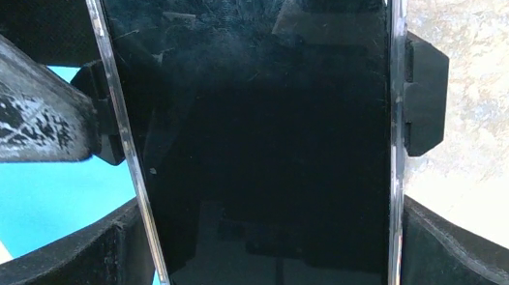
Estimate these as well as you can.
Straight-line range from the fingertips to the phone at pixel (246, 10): 3 inches.
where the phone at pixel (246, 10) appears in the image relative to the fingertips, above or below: Above.
